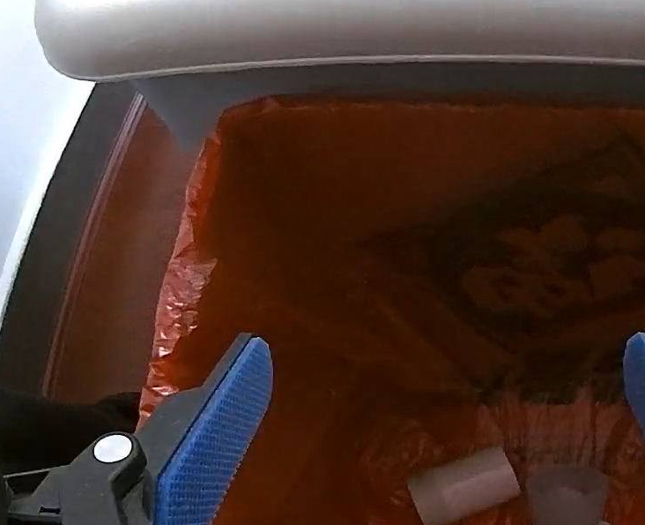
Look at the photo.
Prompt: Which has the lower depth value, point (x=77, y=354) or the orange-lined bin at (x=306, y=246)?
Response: Between point (x=77, y=354) and the orange-lined bin at (x=306, y=246), the one more in the foreground is the orange-lined bin at (x=306, y=246).

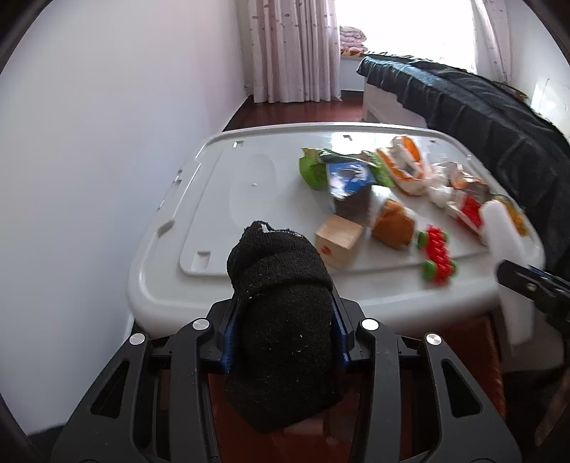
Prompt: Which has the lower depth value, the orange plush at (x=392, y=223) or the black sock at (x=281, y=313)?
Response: Between the orange plush at (x=392, y=223) and the black sock at (x=281, y=313), the one more in the foreground is the black sock.

